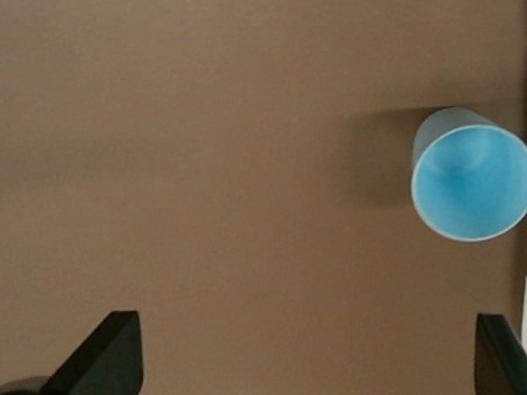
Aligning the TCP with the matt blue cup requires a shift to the right.
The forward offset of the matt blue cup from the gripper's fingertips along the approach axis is 262 millimetres.
